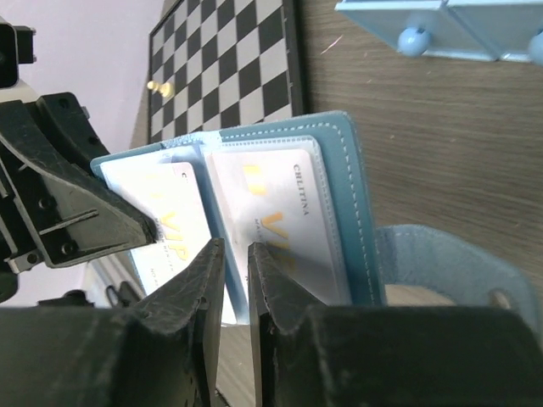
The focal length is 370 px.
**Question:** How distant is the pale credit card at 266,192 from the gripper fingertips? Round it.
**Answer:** Approximately 1 inch.

